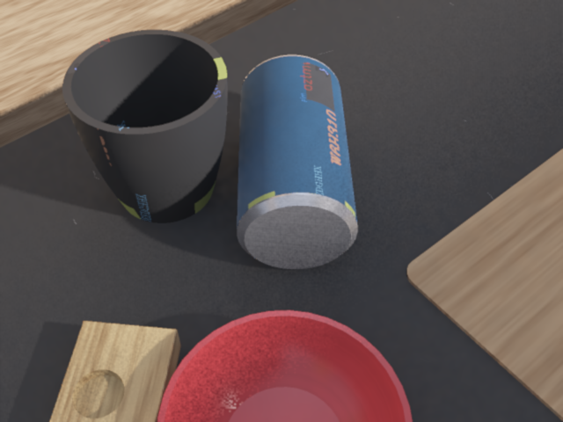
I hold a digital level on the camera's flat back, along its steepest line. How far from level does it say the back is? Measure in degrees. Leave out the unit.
39
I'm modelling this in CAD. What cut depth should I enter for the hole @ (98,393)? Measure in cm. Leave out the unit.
0.7
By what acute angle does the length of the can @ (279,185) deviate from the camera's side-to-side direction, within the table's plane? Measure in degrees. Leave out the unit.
89
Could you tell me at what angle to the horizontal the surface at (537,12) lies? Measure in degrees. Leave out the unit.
0
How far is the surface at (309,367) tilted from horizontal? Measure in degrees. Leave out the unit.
44
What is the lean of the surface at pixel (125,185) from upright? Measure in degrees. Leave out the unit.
9
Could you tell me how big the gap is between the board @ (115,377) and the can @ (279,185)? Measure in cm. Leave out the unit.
5.8
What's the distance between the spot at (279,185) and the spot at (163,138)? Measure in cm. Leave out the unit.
6.3
